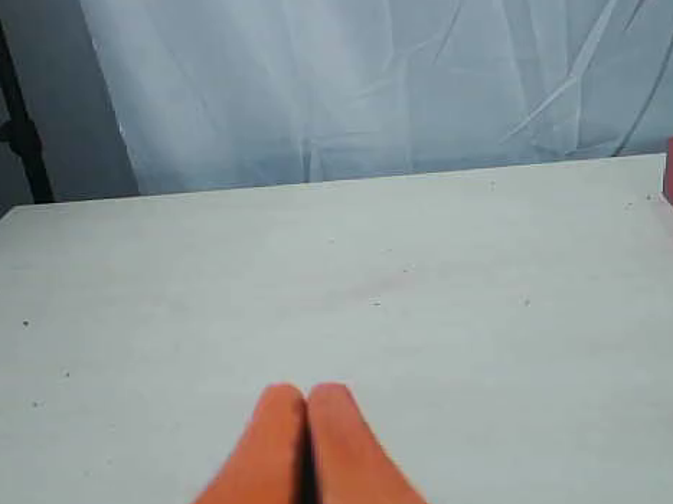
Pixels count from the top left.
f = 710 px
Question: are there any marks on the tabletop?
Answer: yes, small dark specks

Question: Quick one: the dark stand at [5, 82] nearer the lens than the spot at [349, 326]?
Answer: No

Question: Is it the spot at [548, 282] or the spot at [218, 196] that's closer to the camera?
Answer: The spot at [548, 282]

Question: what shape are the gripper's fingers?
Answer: they're wedge-like, getting narrower toward their blunt, rounded tips.

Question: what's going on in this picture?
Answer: a gripper with two orange fingers is held over a mostly bare white table, with a pale plastic sheet hanging behind it and a bit of something red at the right edge.

